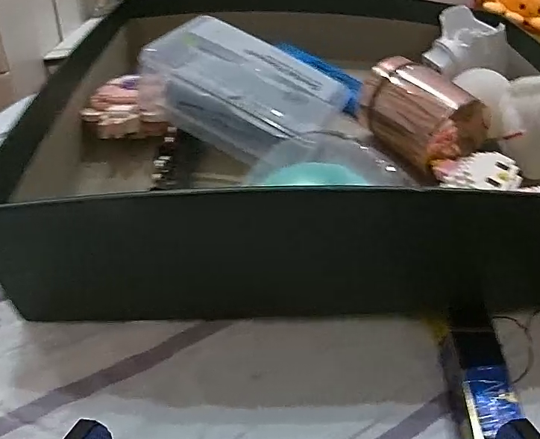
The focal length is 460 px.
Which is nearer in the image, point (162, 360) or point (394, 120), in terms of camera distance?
point (162, 360)

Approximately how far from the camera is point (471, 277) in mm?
145

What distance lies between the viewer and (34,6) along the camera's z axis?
945 mm

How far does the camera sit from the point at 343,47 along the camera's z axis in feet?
1.023

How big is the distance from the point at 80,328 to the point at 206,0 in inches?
9.28

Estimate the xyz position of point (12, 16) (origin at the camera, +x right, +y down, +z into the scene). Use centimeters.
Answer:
(-59.0, -48.9, 86.6)

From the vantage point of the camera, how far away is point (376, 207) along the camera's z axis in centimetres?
12.1

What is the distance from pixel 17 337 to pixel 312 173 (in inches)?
5.08

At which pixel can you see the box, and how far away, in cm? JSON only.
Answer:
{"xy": [281, 263], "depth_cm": 13.7}

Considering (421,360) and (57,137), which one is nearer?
(421,360)

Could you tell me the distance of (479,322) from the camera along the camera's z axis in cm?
15.4

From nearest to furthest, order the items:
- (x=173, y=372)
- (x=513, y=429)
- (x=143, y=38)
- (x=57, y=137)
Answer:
(x=513, y=429), (x=173, y=372), (x=57, y=137), (x=143, y=38)

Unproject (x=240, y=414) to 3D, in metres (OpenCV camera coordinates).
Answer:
(-0.010, 0.062, 0.138)

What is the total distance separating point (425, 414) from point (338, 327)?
0.045 metres

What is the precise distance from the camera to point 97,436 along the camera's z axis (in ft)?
0.314

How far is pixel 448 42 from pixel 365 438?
0.856 feet

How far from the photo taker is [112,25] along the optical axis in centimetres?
26.5

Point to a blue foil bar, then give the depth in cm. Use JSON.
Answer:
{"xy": [482, 419], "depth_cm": 12.4}

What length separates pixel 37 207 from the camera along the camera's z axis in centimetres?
11.8
